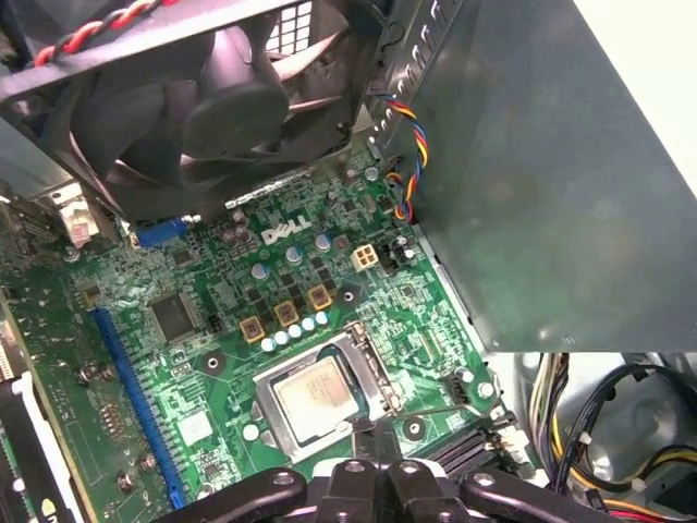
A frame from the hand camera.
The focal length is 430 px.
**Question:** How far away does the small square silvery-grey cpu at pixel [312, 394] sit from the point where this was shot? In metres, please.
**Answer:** 0.209

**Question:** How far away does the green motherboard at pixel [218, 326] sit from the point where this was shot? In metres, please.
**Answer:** 0.210

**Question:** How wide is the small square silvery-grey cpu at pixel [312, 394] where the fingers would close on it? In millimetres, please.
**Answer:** 33

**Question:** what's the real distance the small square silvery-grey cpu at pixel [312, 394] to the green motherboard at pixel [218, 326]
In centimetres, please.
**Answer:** 5.7

